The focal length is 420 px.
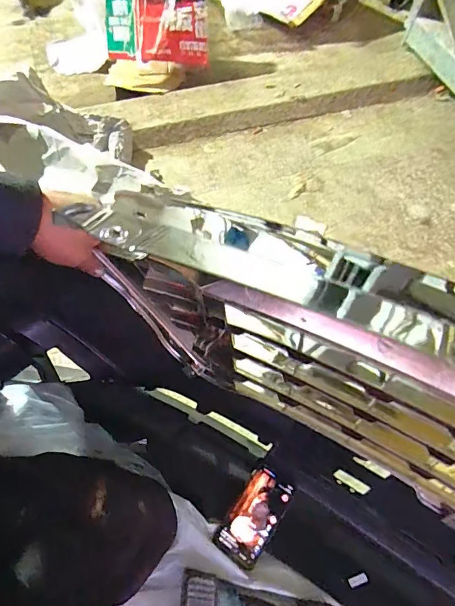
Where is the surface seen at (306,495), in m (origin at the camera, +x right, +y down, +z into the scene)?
(0.128, 0.336, 0.737)

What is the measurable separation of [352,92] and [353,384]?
4.193ft

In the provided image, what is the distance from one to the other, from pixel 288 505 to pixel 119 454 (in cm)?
30.5

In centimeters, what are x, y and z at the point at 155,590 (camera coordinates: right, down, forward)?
(-11.8, 46.3, 63.4)

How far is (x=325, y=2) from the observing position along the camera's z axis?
5.429ft

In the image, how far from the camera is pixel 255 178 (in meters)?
1.236

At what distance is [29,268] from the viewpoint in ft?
1.805

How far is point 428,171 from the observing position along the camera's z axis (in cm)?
130.8

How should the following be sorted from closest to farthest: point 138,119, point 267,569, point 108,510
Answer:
point 108,510 → point 267,569 → point 138,119

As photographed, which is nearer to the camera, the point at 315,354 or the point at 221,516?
the point at 315,354

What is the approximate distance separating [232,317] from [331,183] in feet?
2.920

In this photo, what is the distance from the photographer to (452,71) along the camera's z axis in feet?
4.895

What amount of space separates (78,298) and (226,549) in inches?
18.66

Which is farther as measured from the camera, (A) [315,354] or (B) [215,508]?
(B) [215,508]

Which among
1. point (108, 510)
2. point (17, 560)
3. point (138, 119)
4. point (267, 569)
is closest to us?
point (17, 560)

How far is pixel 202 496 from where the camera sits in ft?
2.351

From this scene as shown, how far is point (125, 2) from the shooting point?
1.412 meters

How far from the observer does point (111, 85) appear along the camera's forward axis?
4.641 ft

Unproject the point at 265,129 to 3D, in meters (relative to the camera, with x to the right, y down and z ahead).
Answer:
(0.101, -0.535, 1.361)

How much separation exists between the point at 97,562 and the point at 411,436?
39.6cm

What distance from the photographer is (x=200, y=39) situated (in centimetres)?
143.1

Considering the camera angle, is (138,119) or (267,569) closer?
(267,569)

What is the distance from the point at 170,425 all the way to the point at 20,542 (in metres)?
0.381
